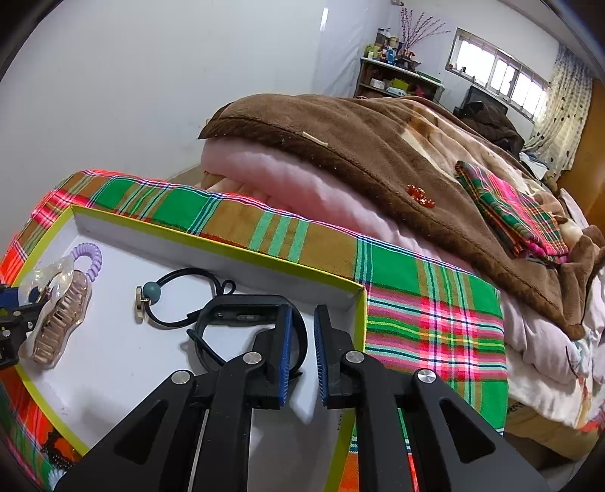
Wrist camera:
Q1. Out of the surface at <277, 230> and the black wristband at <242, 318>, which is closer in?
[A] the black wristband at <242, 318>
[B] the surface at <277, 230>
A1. A

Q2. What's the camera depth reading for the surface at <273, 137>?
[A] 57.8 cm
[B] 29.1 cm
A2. B

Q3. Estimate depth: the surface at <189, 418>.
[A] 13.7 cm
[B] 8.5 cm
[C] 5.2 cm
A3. C

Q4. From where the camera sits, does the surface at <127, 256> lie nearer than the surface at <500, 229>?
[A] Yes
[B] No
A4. A

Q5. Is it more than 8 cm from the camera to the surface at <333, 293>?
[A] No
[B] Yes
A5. B

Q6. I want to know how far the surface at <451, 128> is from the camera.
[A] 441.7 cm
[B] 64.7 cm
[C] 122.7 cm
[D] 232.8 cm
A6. B

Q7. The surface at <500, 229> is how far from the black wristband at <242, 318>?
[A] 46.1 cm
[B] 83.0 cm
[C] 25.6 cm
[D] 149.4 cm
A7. A

